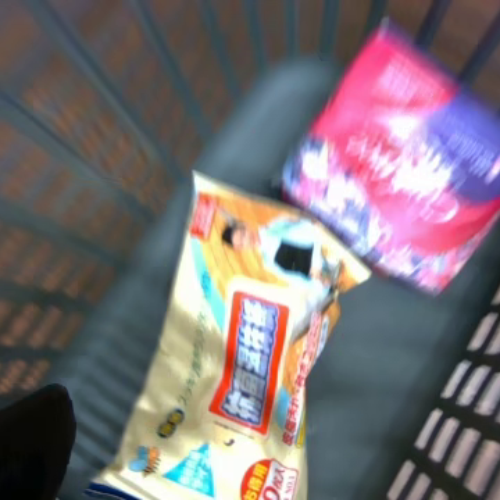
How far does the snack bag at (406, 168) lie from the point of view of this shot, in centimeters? Close to 27.4 cm.
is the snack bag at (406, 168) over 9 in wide no
